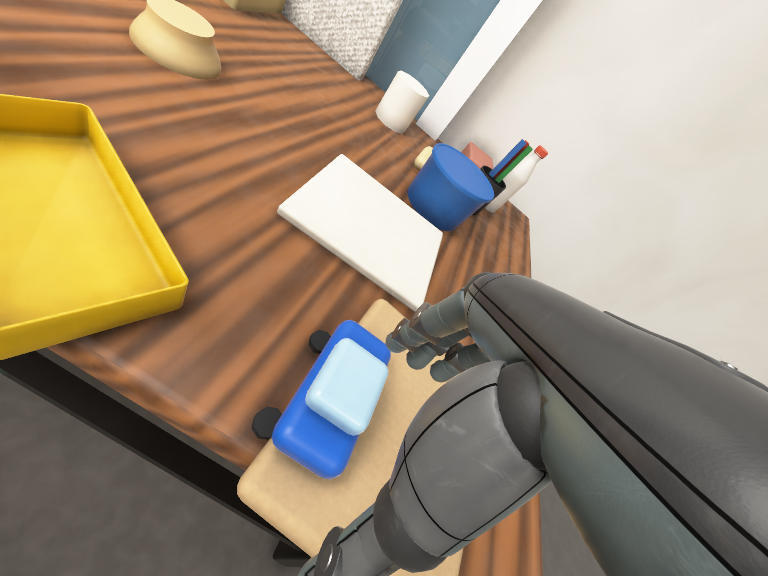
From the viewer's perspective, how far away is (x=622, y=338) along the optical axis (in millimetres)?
72

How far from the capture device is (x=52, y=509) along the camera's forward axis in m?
0.705

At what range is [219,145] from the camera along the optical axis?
483 mm

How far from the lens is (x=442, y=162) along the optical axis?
2.103 ft

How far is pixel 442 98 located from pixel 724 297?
3.841 feet

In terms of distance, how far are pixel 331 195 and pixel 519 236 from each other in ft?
2.123

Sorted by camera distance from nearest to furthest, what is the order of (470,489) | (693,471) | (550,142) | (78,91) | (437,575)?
(693,471)
(470,489)
(437,575)
(78,91)
(550,142)

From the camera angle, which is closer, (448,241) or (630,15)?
(448,241)

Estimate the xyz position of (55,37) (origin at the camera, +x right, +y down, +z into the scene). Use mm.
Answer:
(-431, -328, 428)

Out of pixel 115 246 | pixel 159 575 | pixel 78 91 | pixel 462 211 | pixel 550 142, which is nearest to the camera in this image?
pixel 115 246

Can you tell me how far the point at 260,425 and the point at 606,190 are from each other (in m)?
1.198

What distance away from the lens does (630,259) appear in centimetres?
114.6

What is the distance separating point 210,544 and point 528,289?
1.061 m

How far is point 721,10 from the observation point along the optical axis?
0.756m

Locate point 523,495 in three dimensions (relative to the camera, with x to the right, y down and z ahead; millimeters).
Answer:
(34, 51, 80)

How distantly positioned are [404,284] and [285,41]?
74.4 cm

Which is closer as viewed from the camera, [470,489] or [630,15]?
[470,489]

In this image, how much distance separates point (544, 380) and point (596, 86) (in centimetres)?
115.1

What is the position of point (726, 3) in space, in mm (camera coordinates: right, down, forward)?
(785, -652, 747)

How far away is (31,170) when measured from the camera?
31.6 centimetres

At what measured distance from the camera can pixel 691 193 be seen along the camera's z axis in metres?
0.978

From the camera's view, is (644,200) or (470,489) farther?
(644,200)

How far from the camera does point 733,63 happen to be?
2.618ft
